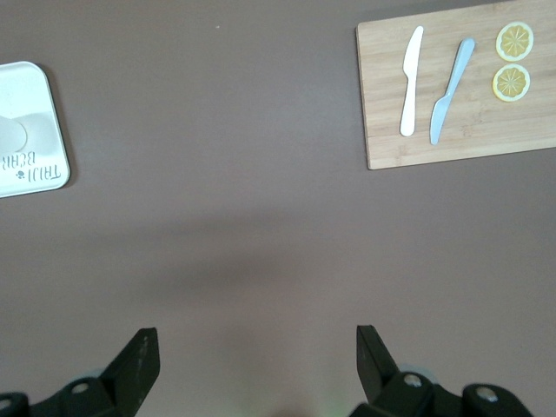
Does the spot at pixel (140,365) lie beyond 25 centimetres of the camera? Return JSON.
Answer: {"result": false}
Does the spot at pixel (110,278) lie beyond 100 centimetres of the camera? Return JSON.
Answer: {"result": false}
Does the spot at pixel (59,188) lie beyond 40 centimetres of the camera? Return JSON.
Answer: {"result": true}
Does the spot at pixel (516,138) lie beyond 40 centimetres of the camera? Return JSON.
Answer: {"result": true}
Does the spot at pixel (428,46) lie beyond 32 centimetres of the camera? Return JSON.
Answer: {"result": true}
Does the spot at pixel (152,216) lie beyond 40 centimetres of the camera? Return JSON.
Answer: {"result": true}
